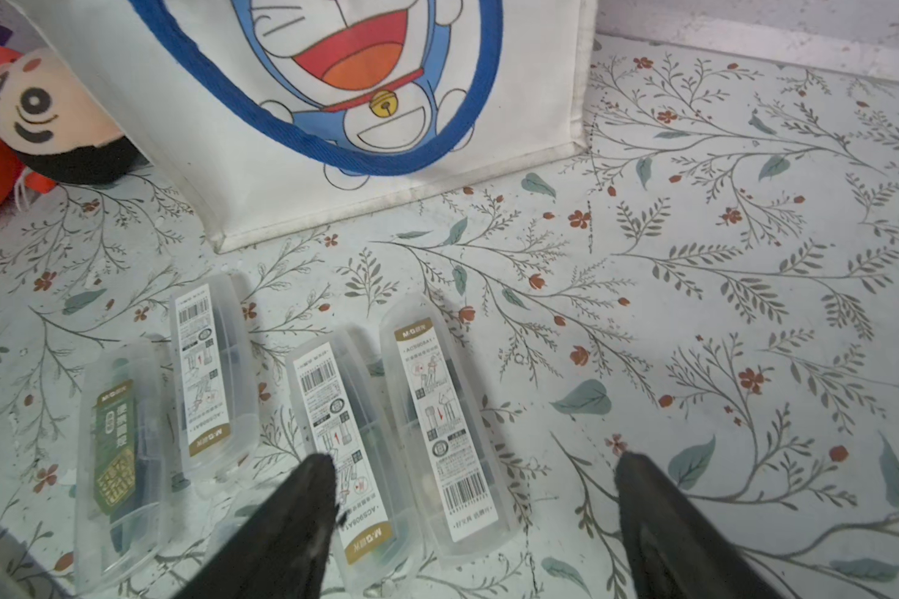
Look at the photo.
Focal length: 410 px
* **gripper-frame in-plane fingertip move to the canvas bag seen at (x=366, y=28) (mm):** left by 68, up by 87
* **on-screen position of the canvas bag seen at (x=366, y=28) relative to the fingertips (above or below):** above
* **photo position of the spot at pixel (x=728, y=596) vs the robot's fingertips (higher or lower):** lower
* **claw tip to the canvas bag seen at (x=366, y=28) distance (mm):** 237
